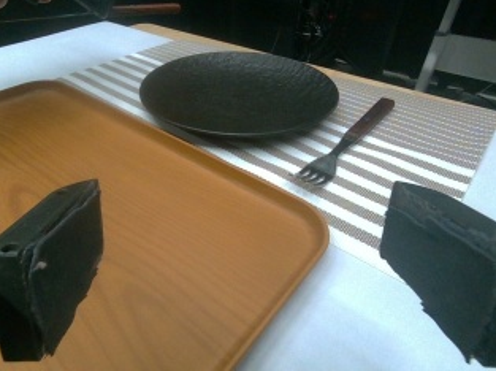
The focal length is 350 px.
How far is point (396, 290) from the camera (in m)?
0.198
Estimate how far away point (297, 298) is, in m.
0.195
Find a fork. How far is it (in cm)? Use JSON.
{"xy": [346, 141], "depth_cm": 31.4}
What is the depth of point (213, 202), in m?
0.256
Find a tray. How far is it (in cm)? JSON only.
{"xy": [111, 213], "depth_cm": 24.8}
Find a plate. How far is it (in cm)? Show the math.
Pixel: (236, 94)
Edge pixels: (140, 95), (338, 95)
Apparent size = 338 - 140 = 198 px
Physical size: about 20.4 cm
Distance = focal length * physical size / apparent size = 350 * 20.4 / 198 = 36.1 cm
